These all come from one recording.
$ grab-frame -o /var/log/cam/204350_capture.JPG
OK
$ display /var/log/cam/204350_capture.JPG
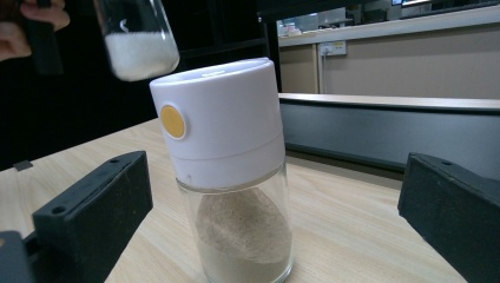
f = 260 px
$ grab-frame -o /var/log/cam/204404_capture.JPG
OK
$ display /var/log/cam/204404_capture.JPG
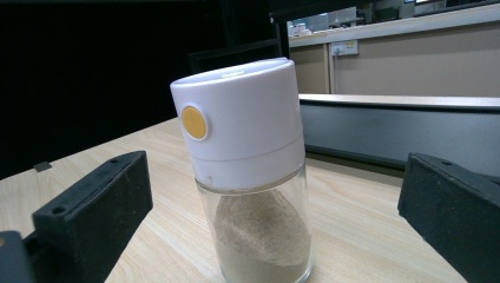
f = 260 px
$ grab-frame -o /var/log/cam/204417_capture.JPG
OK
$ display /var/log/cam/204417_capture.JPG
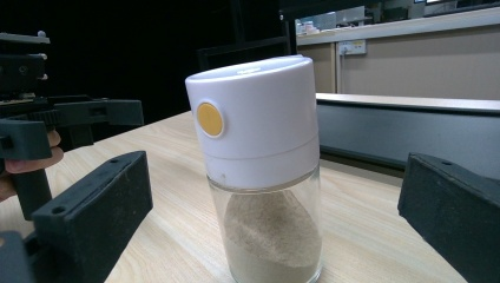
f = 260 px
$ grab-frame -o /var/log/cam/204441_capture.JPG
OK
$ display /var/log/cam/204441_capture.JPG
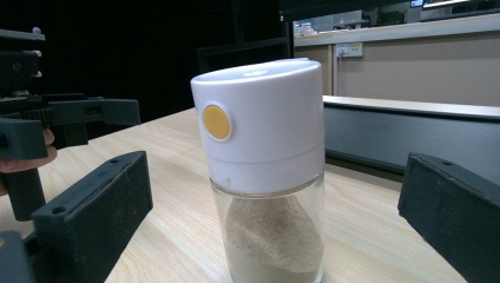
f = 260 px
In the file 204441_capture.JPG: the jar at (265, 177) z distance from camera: 0.109 meters
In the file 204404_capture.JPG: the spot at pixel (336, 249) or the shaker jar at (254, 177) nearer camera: the shaker jar at (254, 177)
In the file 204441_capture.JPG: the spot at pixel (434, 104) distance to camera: 0.445 meters
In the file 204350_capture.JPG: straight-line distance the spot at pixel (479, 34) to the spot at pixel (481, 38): 0.020 meters
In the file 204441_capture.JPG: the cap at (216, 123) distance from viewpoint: 0.105 meters
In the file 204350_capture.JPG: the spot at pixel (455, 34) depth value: 1.213 meters
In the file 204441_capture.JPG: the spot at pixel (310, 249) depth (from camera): 0.132 meters
